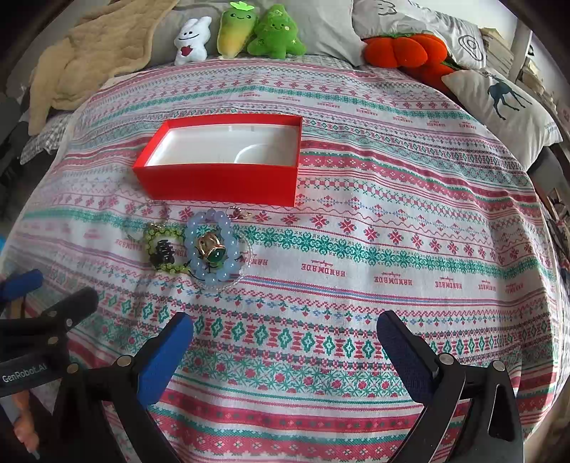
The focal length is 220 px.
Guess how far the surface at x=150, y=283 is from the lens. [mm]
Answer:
Close to 180 mm.
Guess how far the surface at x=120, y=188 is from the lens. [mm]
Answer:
Close to 223 mm.
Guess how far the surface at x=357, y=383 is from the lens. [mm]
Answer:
Close to 145 mm.
